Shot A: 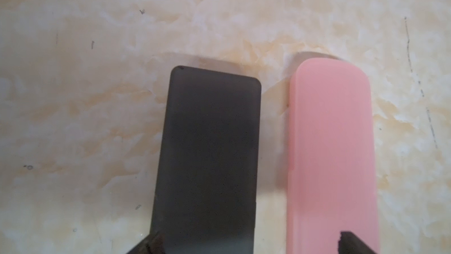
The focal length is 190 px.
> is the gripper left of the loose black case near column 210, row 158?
Nope.
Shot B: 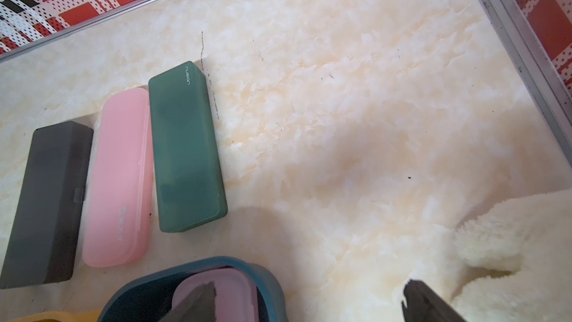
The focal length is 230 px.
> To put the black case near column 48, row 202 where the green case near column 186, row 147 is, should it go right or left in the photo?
right
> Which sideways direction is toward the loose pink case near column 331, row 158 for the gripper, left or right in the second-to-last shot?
right
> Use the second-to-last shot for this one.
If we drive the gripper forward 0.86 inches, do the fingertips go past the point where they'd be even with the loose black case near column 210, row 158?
Nope.
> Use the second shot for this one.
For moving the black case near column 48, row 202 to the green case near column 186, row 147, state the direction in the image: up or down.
up
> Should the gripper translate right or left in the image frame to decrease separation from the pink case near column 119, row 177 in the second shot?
left
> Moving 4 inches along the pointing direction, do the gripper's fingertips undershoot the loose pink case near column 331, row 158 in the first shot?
Nope.
